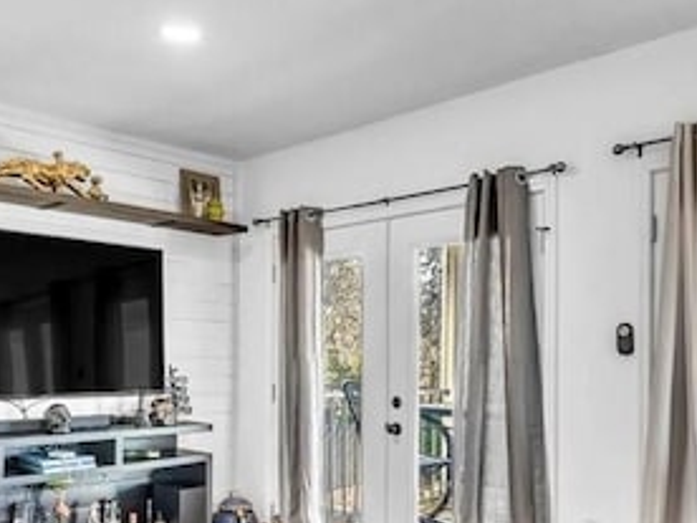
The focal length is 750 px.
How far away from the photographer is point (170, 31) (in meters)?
3.11

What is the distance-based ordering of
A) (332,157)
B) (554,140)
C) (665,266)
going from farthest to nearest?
(332,157)
(554,140)
(665,266)

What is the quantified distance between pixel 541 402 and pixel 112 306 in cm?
237

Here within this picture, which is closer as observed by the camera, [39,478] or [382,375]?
[39,478]

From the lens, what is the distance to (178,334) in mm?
4650

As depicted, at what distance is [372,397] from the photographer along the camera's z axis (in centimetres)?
422

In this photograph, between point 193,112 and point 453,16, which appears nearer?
point 453,16

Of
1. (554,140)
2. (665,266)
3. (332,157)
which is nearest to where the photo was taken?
(665,266)

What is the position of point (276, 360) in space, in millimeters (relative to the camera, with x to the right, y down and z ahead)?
(-467, 641, 4692)

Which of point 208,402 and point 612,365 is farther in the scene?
point 208,402

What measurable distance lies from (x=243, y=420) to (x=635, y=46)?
10.2ft

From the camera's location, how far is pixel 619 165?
337 cm

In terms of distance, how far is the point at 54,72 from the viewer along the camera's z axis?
349 centimetres

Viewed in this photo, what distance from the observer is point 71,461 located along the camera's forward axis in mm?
3570

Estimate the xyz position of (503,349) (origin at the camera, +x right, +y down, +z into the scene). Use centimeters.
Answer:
(73, 44, 359)

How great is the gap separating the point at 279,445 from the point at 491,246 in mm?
1843

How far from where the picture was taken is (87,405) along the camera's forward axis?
13.3 ft

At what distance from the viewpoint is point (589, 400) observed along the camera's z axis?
3.34 m

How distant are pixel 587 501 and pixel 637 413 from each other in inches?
18.2

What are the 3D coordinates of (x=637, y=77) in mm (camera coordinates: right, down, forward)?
(1199, -748, 3372)

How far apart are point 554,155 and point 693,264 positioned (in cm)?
88

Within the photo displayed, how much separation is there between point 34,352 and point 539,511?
261cm

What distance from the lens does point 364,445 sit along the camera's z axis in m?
4.22
